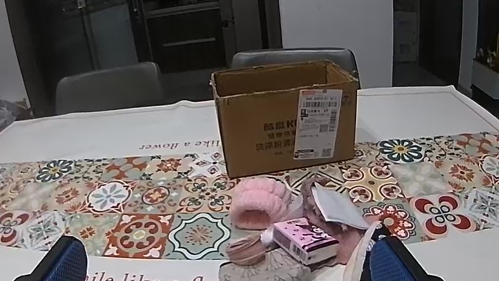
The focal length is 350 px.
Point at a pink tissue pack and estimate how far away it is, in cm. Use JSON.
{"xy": [303, 239], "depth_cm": 38.6}
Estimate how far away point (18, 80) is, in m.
1.853
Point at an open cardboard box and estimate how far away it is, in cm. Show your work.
Pixel: (287, 113)
Opposite edges: (218, 126), (356, 102)
Size in the image = √((356 - 218)² + (126 - 102)²) = 140 px
Physical size ≈ 23.3 cm
Depth = focal length × physical size / size in the image = 350 × 23.3 / 140 = 58.2 cm
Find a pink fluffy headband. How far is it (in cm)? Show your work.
Pixel: (261, 205)
Opposite edges: (231, 203), (290, 203)
Size in the image = 290 - 231 = 59 px
Physical size ≈ 7.9 cm
Depth = focal length × physical size / size in the image = 350 × 7.9 / 59 = 46.9 cm
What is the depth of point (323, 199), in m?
0.444
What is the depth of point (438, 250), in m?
0.375
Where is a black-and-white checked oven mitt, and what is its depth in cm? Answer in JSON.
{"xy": [358, 268], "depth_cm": 32.9}
